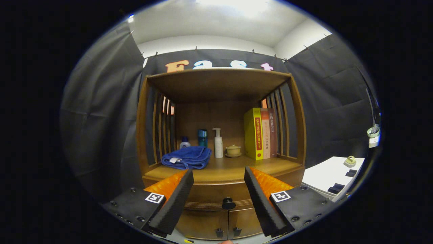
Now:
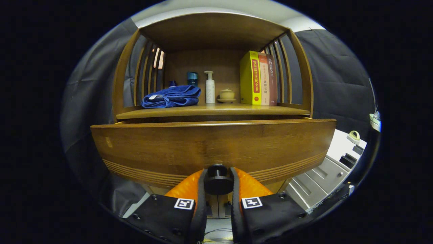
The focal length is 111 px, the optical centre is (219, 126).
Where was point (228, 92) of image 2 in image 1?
[234, 149]
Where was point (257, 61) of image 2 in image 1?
[259, 119]
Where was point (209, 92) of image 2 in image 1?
[218, 148]
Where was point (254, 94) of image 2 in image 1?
[257, 151]
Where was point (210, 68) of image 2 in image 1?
[217, 122]
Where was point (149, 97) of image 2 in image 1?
[170, 160]
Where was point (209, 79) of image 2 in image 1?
[217, 136]
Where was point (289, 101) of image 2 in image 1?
[286, 154]
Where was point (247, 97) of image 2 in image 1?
[251, 152]
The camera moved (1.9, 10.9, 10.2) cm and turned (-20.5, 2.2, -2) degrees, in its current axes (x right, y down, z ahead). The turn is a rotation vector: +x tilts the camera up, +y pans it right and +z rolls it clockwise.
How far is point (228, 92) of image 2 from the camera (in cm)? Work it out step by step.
In image 1: (234, 149)
Lens distortion: too large to triangulate
Depth ≈ 49.8 cm
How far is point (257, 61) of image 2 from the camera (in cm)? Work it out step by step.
In image 1: (259, 119)
Lens distortion: too large to triangulate
Depth ≈ 38.0 cm
